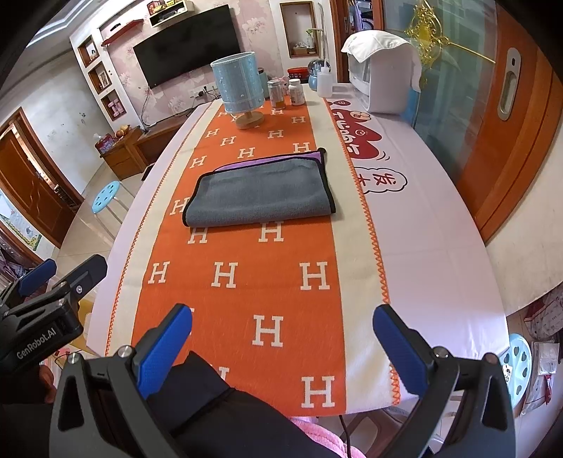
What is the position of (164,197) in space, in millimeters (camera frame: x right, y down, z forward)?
(-312, -118, 498)

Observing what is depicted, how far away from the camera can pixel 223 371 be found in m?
0.262

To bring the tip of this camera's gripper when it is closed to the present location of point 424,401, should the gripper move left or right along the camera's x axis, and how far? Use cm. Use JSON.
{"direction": "right", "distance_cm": 4.5}

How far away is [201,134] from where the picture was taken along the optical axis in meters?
0.664

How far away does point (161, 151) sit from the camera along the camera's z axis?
6.567 ft

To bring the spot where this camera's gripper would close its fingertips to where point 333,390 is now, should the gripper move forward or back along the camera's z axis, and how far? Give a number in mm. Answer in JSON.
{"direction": "forward", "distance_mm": 99}

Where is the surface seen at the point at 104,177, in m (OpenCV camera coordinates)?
(-2.711, -0.985, 2.328)

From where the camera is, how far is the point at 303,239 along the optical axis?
0.362 metres

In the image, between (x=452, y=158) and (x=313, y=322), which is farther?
(x=452, y=158)

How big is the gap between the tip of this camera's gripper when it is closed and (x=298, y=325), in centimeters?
17.8

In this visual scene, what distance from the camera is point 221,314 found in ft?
1.021

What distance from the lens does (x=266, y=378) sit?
0.250 meters

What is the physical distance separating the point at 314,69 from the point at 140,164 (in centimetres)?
224.8

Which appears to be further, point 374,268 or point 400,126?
point 400,126

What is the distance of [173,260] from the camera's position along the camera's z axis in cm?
38.2

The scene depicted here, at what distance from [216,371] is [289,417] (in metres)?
0.123

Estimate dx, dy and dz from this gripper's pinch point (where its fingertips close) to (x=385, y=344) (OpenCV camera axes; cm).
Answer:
(5.0, 1.4, -4.0)

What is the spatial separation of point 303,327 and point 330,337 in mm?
40

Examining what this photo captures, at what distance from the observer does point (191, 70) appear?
1526 millimetres

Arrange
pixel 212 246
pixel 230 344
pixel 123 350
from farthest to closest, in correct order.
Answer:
pixel 212 246 > pixel 230 344 > pixel 123 350

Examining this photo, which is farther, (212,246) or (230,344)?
(212,246)

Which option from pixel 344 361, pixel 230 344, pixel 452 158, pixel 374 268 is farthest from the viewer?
pixel 452 158

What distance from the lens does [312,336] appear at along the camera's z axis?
27.5 cm

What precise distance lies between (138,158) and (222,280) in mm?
2484

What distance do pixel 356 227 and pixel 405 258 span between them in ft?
0.328

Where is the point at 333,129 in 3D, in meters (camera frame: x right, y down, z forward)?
(0.145, -0.322, 0.545)

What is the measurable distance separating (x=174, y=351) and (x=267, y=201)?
1.122 feet
